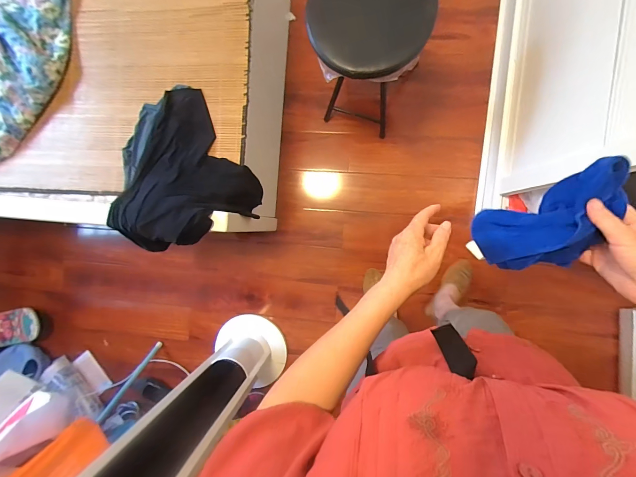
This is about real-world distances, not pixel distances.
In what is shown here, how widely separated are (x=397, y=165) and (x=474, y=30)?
0.549 meters

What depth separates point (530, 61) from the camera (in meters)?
0.926

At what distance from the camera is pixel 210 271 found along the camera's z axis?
52.01 inches

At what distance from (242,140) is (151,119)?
244 millimetres

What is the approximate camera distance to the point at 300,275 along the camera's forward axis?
123.1cm

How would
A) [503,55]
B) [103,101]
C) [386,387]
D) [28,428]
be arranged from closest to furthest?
[386,387] → [28,428] → [103,101] → [503,55]

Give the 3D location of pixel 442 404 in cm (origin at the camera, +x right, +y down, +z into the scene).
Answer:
(9.9, 13.2, 24.8)

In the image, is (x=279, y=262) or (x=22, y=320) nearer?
(x=279, y=262)

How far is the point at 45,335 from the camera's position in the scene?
1449mm

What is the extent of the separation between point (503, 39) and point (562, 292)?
0.889 meters

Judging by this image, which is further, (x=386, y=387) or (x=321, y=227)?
(x=321, y=227)

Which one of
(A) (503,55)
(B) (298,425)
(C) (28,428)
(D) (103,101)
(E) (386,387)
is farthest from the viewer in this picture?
(A) (503,55)

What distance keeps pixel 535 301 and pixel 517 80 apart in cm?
74.3

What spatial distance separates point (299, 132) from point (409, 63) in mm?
561

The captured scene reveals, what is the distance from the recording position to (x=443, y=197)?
46.68 inches

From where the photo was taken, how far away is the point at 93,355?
4.468ft

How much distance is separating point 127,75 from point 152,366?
3.534 ft

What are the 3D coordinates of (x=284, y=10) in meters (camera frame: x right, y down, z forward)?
(-0.126, -0.853, 1.167)

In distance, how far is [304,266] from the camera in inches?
48.45

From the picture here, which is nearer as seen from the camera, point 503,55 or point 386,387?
point 386,387

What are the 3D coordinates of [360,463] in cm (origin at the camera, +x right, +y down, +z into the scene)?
(3.0, 16.0, 22.2)

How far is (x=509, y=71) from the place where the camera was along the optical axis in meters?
1.020

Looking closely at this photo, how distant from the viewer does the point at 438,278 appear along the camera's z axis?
119.2 centimetres
